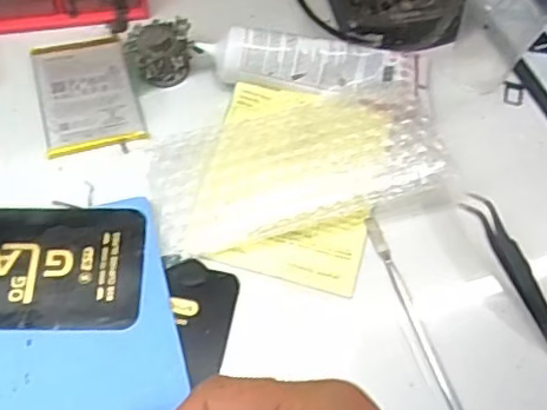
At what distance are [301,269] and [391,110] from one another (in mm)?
118

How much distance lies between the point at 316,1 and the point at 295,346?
10.56 inches

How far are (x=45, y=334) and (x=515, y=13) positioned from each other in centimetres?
39.7

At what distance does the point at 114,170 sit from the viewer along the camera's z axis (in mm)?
413

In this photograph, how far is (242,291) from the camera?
1.242 feet

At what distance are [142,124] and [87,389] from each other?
17.5 centimetres

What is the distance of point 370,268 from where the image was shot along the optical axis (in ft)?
1.28

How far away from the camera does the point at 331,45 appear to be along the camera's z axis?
44.3cm

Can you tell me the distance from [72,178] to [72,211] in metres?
0.03

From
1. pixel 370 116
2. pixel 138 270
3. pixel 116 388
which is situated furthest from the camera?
pixel 370 116

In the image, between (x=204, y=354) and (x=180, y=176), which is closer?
(x=204, y=354)

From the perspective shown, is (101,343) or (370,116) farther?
(370,116)

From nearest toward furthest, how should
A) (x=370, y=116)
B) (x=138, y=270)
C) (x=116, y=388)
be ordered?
(x=116, y=388)
(x=138, y=270)
(x=370, y=116)

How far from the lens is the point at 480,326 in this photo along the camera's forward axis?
0.37 metres

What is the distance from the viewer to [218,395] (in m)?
0.23

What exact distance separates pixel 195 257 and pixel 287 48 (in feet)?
0.49

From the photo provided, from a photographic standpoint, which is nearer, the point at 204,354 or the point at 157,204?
the point at 204,354

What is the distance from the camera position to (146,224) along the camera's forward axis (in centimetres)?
38.6

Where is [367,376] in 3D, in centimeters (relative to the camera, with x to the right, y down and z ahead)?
(5.1, 9.3, 36.1)

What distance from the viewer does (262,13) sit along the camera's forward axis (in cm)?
49.4

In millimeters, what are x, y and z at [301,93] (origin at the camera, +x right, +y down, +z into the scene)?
(18, -72, 433)

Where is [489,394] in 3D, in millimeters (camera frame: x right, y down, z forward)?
(114, 100, 354)

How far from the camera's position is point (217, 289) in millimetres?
378
